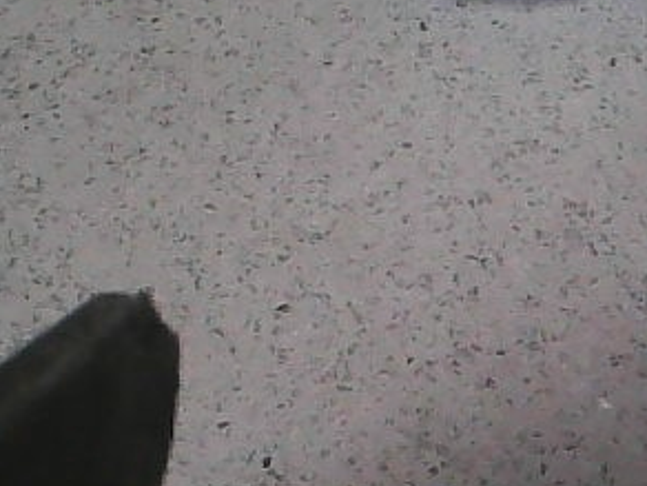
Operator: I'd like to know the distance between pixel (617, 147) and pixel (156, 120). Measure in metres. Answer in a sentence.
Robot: Pixel (617, 147) and pixel (156, 120) are 0.142 metres apart.
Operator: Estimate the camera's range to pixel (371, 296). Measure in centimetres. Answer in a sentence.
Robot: From the viewpoint of this photo, pixel (371, 296) is 31.0 centimetres away.
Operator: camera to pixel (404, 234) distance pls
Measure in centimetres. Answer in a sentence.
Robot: In camera coordinates, pixel (404, 234) has a depth of 31.6 centimetres.
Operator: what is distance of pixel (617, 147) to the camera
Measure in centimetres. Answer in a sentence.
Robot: From where the picture was taken, pixel (617, 147) is about 31.6 centimetres away.
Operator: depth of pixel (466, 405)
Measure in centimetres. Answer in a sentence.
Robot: From where the picture was taken, pixel (466, 405) is about 29.3 centimetres away.
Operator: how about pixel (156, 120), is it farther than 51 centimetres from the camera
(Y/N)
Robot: N
